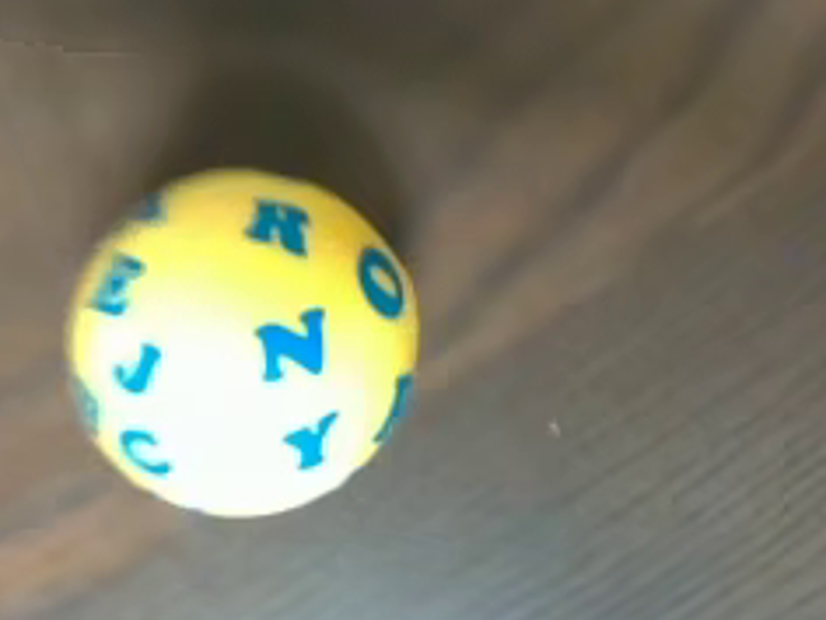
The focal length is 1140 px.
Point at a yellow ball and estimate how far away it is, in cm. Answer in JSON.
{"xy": [246, 327], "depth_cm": 19.0}
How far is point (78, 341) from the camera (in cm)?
20.3
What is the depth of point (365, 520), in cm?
25.2
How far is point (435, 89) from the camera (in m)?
0.258
